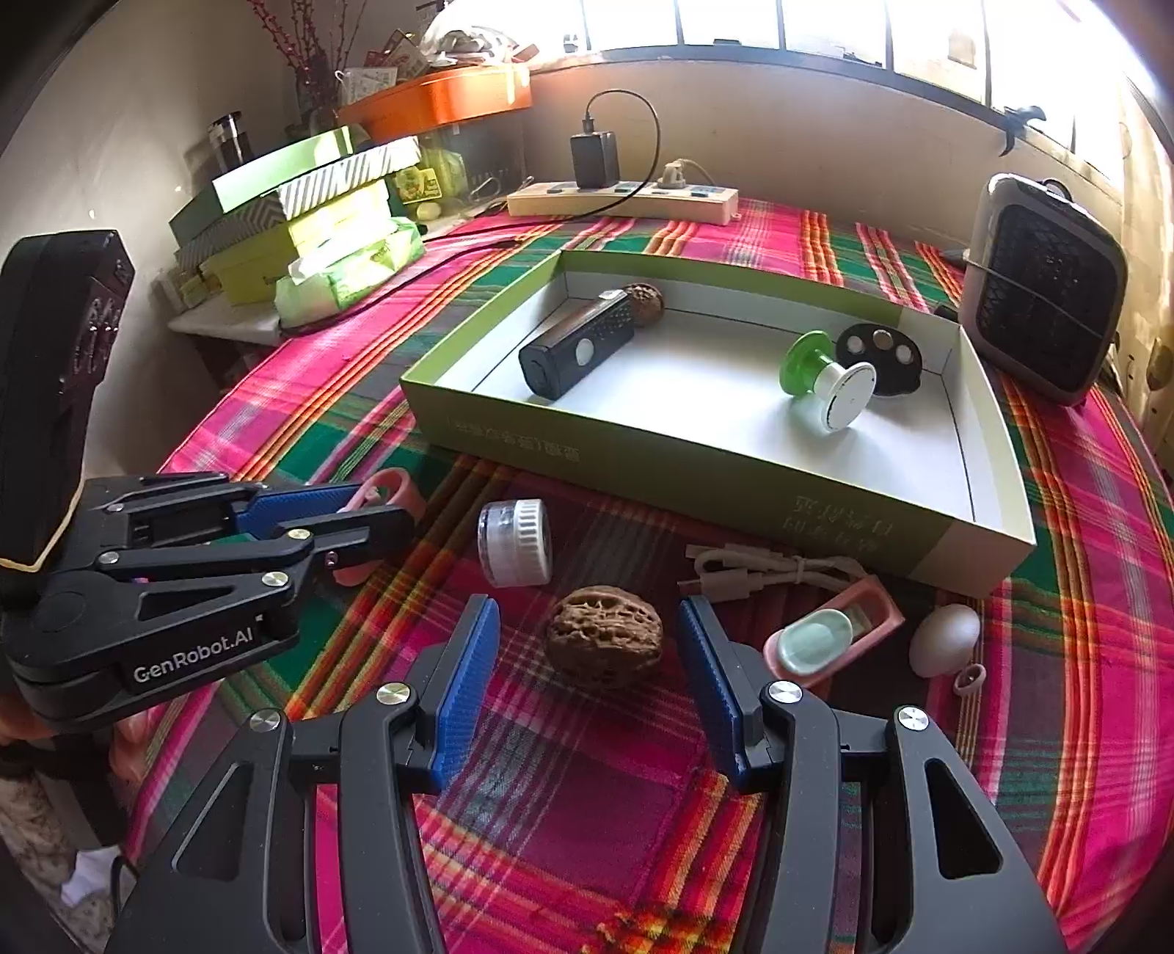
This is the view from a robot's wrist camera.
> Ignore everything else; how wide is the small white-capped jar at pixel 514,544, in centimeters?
2.1 centimeters
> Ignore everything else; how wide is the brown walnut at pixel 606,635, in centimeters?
3.0 centimeters
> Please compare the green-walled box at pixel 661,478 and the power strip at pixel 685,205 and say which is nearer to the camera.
The green-walled box
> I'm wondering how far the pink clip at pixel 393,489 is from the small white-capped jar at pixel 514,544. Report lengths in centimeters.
6.7 centimeters
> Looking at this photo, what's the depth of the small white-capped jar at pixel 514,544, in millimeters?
127 millimeters
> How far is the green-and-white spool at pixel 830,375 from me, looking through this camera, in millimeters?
159 millimeters
